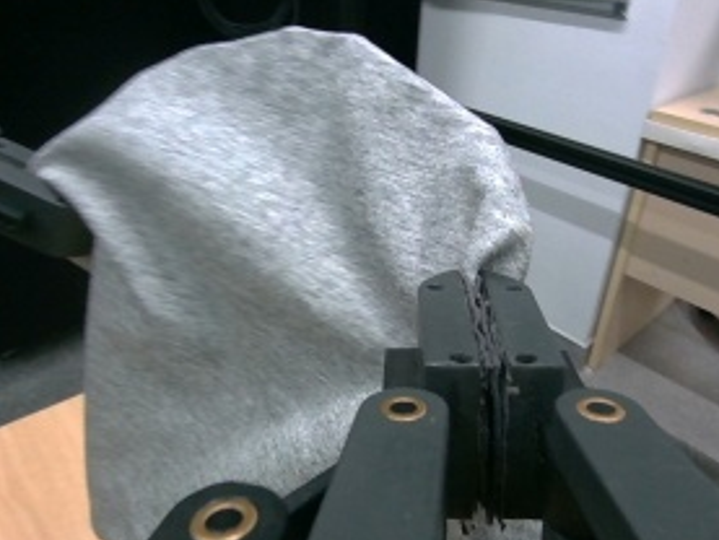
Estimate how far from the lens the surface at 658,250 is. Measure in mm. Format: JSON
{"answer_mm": 1279}
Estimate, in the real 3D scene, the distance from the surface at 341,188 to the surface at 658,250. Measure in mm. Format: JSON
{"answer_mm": 1328}
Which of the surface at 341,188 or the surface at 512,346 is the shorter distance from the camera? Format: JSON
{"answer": "surface at 512,346"}
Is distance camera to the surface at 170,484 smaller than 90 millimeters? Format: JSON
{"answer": false}
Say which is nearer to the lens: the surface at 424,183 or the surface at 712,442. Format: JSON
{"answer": "surface at 424,183"}
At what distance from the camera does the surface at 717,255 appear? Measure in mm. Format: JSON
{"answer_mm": 1173}
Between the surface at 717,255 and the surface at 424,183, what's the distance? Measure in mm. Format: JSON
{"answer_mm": 1287}
